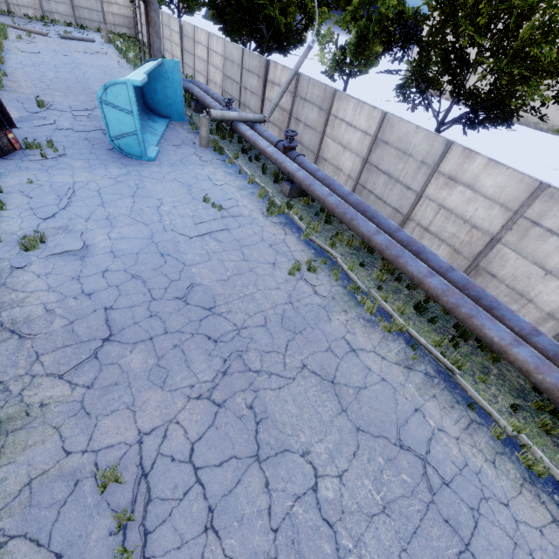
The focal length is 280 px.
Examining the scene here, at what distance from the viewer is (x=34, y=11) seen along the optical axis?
29703mm

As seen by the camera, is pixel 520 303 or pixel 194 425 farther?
pixel 520 303

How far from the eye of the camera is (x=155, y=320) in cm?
627

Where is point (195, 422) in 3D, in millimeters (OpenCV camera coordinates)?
(-1489, 2523, 4938)

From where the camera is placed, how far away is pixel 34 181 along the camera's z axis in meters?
9.09

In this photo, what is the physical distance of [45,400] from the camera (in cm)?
471

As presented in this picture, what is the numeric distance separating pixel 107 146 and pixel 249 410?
41.2ft

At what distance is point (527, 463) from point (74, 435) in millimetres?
8352

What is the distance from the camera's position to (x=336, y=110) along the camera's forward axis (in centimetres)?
1236

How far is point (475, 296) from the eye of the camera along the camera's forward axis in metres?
7.54

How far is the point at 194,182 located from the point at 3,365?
848cm

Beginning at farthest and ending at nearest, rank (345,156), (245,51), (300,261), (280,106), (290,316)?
1. (245,51)
2. (280,106)
3. (345,156)
4. (300,261)
5. (290,316)

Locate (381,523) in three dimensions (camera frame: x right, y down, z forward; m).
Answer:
(1.61, 3.87, 4.43)

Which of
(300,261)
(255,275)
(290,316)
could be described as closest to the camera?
(290,316)

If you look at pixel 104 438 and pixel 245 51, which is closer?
pixel 104 438

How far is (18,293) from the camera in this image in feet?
19.8

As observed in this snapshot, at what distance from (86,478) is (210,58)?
25.6m

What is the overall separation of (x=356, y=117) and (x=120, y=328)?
11.7m

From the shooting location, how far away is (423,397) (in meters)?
6.25

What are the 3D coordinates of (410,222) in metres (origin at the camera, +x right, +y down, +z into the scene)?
(5.06, -2.20, 10.76)

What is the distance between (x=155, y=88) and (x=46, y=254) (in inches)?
476

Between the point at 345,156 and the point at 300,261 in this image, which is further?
the point at 345,156

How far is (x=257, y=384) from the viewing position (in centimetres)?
567
